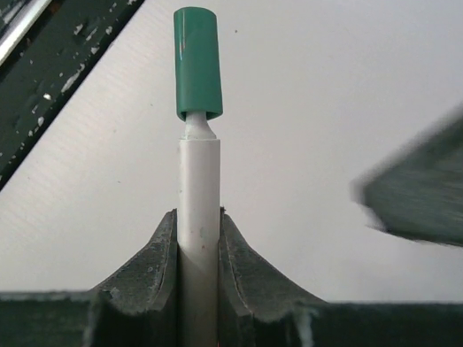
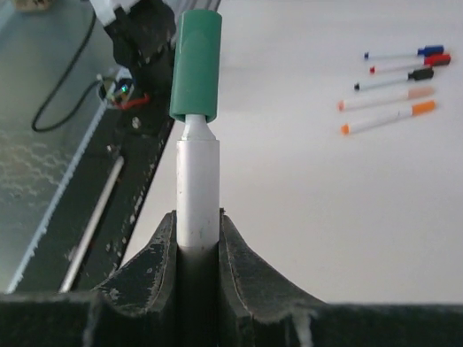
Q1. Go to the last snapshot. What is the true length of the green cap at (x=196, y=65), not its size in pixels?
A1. 2.8 centimeters.

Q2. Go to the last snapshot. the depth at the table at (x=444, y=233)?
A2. 40.8 centimeters.

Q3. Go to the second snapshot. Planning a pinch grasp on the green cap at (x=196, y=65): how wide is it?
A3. 1.2 centimeters.

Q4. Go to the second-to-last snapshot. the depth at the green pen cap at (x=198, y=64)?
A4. 10.2 centimeters.

